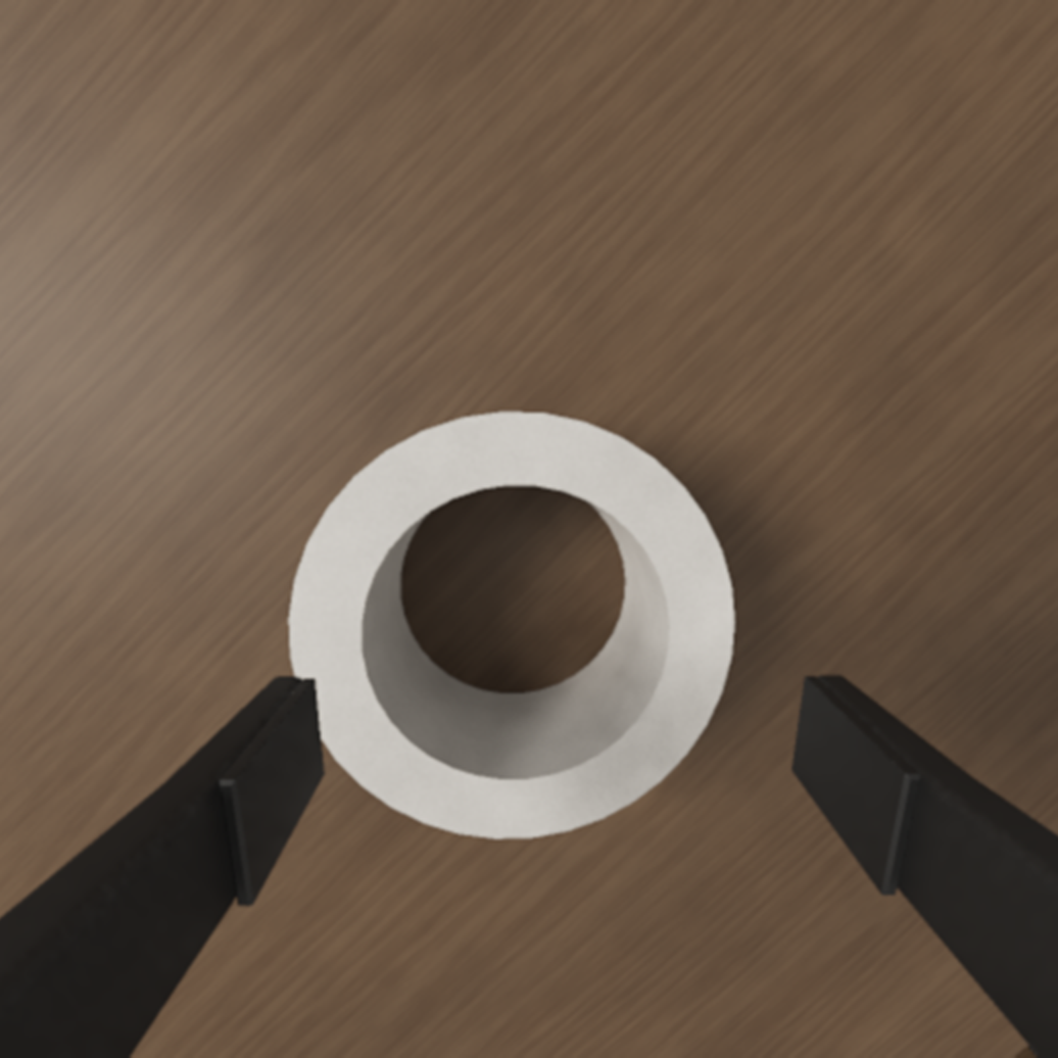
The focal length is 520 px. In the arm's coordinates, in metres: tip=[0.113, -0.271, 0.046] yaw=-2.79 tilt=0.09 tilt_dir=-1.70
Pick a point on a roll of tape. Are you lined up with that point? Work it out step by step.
Roll of tape: pixel (528, 737)
Going straight down, the gripper lands at: (536, 603)
Gap right in the image: about -0.004 m
Gap up in the image: about -0.032 m
Image right, in the arm's axes = (cos(yaw), sin(yaw)) = (cos(-2.79), sin(-2.79)) = (-0.939, -0.344)
Image up, in the arm's axes = (-sin(yaw), cos(yaw)) = (0.344, -0.939)
Move = gap right * image right + gap up * image up = -0.004 * (-0.939, -0.344) + (-0.032) * (0.344, -0.939) = (-0.007, 0.031) m
Goal = tip + move = (0.113, -0.271) + (-0.007, 0.031) = (0.106, -0.240) m
Distance to move = sqrt((-0.007)^2 + 0.031^2) = 0.032 m
Lined up (within 0.02 m)? 0.032 >= 0.02, so no
